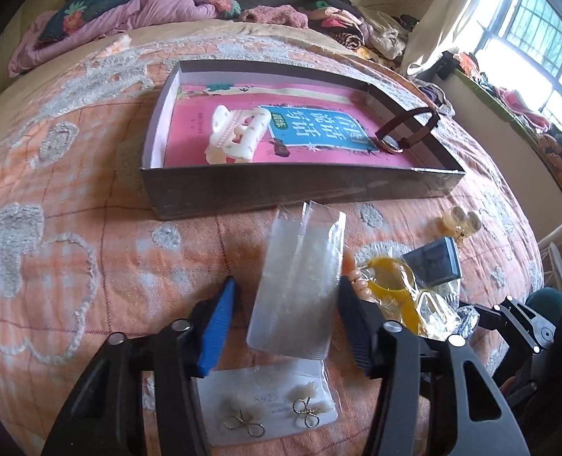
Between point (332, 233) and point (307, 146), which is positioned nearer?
point (332, 233)

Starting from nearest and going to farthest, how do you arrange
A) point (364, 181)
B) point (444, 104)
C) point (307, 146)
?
point (364, 181) < point (307, 146) < point (444, 104)

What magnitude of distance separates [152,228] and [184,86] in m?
0.219

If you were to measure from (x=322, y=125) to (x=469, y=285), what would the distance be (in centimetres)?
22.6

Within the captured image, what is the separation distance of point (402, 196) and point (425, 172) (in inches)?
1.32

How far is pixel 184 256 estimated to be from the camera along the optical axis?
11.8 centimetres

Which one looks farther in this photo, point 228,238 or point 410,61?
point 410,61

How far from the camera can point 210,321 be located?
0.079 metres

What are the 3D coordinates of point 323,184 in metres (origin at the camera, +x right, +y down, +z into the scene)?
(0.027, -0.028, 0.142)

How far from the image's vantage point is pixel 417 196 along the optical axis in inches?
7.76

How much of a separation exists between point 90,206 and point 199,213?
0.084 m

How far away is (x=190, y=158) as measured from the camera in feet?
0.527

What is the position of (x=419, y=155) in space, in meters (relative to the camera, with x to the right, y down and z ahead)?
(0.179, -0.094, 0.248)

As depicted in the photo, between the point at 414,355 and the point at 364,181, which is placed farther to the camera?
the point at 364,181

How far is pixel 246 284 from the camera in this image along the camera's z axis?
0.120 meters

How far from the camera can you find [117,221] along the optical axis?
0.117 meters

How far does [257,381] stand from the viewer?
0.090 metres

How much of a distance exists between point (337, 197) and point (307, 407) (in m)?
0.134

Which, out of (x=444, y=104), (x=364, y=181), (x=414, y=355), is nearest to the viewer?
(x=414, y=355)

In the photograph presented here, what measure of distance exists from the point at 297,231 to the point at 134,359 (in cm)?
9.6

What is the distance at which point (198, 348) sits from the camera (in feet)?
0.227

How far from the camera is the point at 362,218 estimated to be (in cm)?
16.5

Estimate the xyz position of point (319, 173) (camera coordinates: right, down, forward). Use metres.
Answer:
(0.023, -0.032, 0.132)
